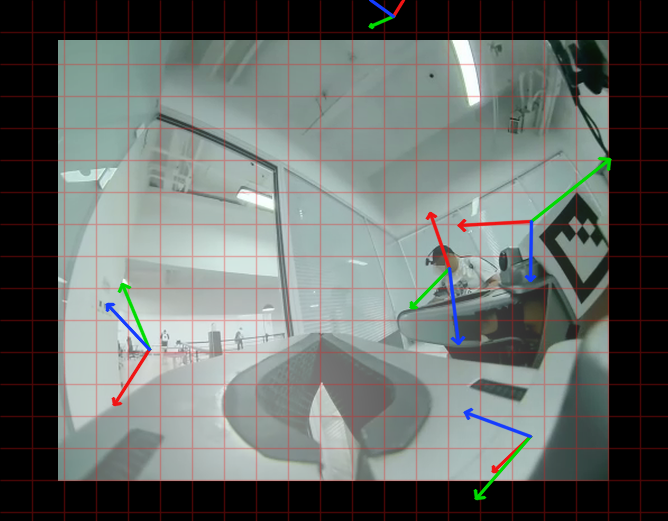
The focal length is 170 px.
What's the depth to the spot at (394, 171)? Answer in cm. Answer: around 309 cm
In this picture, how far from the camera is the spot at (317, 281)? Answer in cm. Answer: around 114 cm
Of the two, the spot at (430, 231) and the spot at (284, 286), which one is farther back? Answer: the spot at (430, 231)
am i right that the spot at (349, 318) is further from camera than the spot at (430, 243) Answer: no
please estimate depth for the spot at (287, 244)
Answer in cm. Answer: around 103 cm
